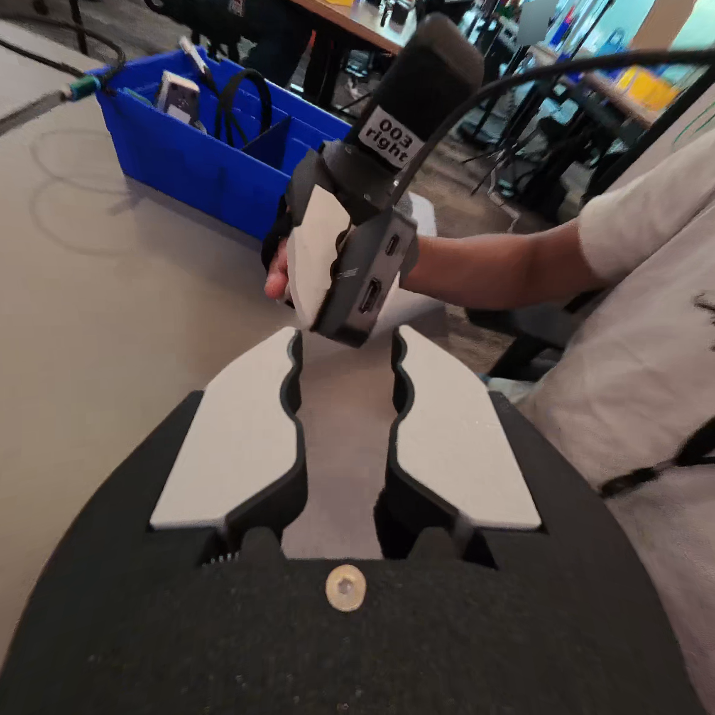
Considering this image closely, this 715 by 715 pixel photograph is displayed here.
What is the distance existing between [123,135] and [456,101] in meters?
0.377

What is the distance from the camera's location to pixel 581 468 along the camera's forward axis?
33.9cm

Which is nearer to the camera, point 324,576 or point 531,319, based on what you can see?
point 324,576

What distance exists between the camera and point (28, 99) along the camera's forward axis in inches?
16.72

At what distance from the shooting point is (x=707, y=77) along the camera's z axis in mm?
457

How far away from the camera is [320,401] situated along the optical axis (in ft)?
1.087

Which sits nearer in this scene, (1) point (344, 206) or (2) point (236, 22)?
(1) point (344, 206)

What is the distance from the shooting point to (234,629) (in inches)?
1.76

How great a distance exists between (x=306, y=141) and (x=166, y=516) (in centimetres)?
56.5

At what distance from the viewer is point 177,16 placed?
5.204ft

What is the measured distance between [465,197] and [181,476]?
286.3 centimetres

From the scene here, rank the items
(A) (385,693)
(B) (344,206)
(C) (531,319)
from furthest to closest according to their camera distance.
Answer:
(C) (531,319) → (B) (344,206) → (A) (385,693)

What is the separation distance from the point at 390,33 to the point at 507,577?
6.264 ft

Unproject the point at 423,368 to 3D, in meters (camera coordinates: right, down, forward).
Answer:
(0.020, 0.003, 0.102)

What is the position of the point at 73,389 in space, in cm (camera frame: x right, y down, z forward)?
(-22.4, 2.5, 26.0)

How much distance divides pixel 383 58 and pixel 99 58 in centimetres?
199.0

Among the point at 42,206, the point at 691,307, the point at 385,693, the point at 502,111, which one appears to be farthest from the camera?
the point at 502,111

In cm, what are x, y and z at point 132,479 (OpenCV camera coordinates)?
(-4.6, 2.5, 6.8)

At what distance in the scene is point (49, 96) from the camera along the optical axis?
0.443m

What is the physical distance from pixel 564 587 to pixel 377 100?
243 mm

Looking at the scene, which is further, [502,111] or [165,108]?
[502,111]

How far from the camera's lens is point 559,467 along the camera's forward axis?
7.2 cm

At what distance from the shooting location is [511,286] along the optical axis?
0.428m
